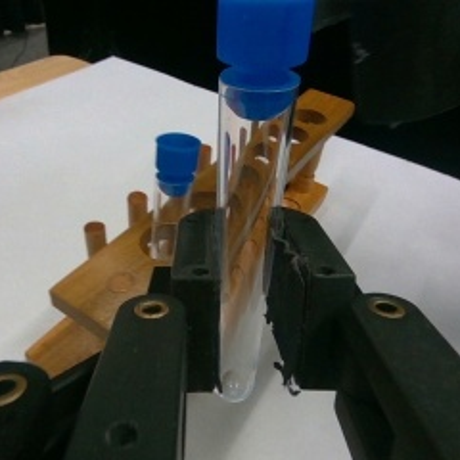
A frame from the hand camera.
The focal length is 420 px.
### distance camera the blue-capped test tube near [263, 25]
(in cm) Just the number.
5.6

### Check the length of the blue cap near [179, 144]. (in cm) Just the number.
2.2

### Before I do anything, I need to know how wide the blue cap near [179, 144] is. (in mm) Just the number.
14

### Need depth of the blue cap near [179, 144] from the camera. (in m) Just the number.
0.148

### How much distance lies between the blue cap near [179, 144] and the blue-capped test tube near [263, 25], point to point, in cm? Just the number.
9.4

